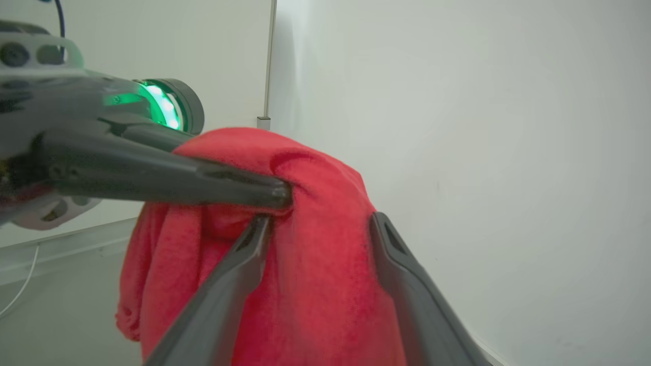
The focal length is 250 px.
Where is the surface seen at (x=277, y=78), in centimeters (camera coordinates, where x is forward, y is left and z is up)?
(78.5, 14.9, 39.6)

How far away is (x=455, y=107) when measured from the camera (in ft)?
1.740

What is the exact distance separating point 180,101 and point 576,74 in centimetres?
56.0

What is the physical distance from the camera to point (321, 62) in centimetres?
82.7

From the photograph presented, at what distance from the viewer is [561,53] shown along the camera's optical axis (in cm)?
38.1

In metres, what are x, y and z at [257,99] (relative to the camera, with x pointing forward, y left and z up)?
(0.724, 0.197, 0.302)

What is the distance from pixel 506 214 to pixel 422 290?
54.5cm

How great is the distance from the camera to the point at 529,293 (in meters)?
0.484

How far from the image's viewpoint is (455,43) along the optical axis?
0.504 meters

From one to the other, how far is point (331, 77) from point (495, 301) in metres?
0.772

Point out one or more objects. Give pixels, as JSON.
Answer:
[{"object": "garment", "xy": [315, 285]}]

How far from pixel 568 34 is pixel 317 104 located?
0.673m

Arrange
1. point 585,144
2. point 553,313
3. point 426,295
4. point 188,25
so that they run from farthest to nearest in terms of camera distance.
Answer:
point 188,25 → point 553,313 → point 585,144 → point 426,295

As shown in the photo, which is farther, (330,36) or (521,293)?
(330,36)

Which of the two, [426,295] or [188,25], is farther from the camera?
[188,25]

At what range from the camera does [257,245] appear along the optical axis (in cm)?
8.5

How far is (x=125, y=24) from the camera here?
18.20 inches

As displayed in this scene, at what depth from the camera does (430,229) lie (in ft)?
2.074
